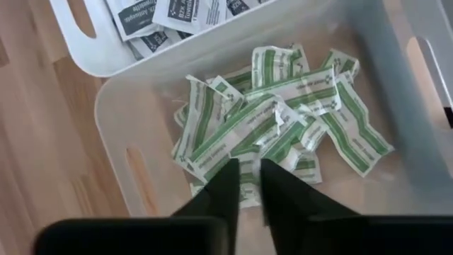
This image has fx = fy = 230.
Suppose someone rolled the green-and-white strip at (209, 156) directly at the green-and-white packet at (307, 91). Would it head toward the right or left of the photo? Right
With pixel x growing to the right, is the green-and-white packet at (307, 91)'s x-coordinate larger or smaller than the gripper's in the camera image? Larger
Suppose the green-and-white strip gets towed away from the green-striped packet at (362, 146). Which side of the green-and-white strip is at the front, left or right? Left
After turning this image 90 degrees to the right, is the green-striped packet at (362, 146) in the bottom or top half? Bottom
